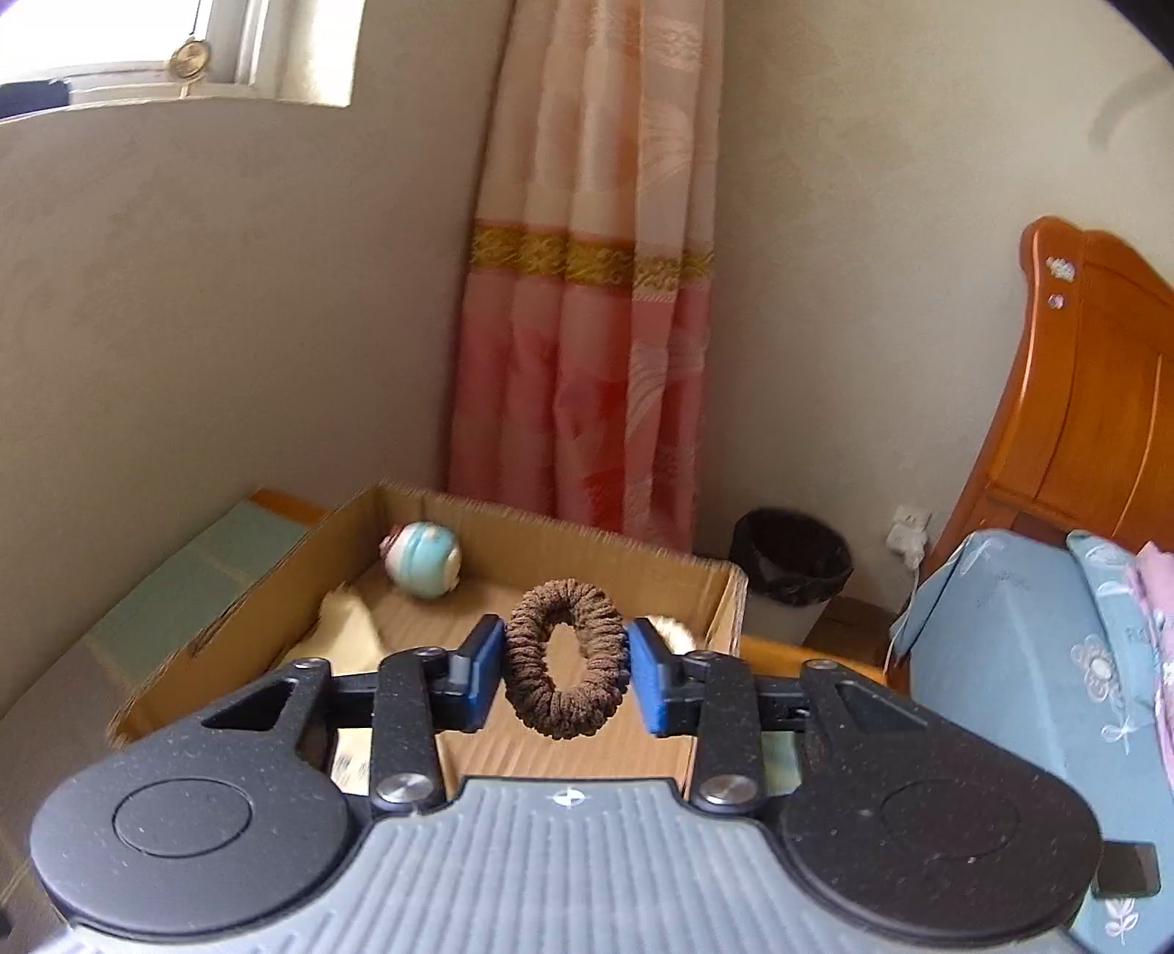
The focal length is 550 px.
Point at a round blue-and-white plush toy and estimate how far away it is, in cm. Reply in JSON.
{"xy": [422, 555], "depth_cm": 33.0}
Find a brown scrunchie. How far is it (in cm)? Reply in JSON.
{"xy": [560, 713], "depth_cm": 12.4}
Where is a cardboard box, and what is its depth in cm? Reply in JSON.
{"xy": [515, 551], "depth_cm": 35.5}
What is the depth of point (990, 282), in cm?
75.5
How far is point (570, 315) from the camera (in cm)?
68.2
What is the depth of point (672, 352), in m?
0.787
